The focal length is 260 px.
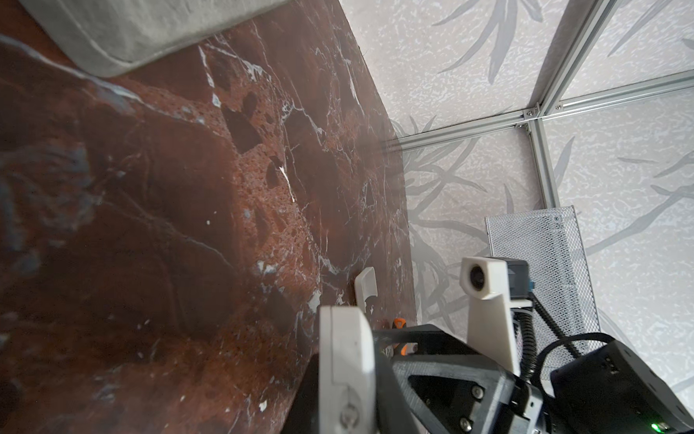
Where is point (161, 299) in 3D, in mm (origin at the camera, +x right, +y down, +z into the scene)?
(-73, 30, 105)

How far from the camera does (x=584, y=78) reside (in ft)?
2.00

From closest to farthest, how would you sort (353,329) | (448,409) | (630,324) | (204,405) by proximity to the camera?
(353,329)
(204,405)
(448,409)
(630,324)

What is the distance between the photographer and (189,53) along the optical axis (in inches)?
5.13

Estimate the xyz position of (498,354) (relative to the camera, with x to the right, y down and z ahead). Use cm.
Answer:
(11.9, 10.1, 20.3)

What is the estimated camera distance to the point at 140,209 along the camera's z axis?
102 millimetres

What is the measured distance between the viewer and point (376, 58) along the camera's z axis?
0.53 m

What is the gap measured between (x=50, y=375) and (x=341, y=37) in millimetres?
397

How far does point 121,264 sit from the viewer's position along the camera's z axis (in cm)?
9.4

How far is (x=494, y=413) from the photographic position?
17.5 cm

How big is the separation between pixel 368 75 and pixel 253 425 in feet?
1.60

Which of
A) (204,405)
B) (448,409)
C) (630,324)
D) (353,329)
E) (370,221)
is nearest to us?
(353,329)

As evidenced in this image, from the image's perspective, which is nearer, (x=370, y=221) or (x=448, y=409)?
(x=448, y=409)

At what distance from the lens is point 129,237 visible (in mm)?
98

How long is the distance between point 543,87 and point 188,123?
0.80 metres

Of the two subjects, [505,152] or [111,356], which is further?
[505,152]

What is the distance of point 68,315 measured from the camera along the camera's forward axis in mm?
80

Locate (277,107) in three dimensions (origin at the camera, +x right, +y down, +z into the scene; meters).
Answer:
(-0.051, -0.076, 0.198)

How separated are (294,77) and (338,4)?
8.46 inches

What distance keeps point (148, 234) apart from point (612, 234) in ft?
2.93

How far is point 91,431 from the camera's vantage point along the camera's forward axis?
82mm

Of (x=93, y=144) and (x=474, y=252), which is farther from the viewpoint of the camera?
(x=474, y=252)

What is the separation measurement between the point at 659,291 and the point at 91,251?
94.6cm
